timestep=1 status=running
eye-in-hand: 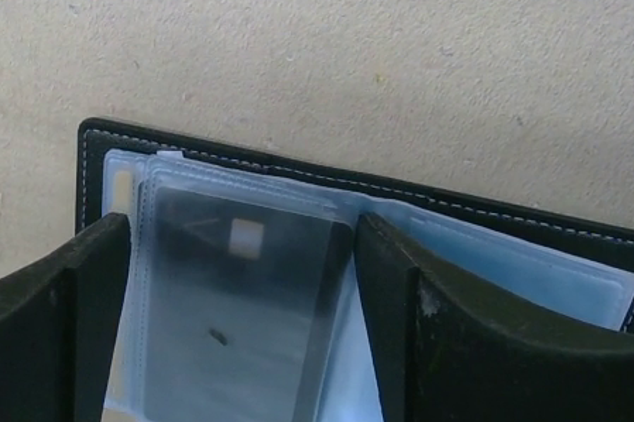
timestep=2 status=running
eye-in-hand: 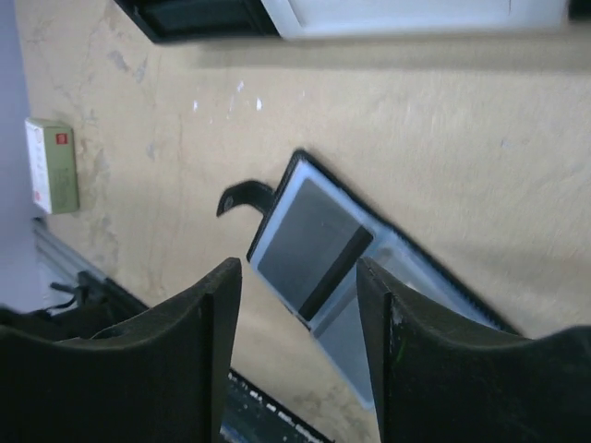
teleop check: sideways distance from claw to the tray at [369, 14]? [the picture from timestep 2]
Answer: right: 0.029 m
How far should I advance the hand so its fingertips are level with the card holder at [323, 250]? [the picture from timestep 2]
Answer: approximately 0.044 m
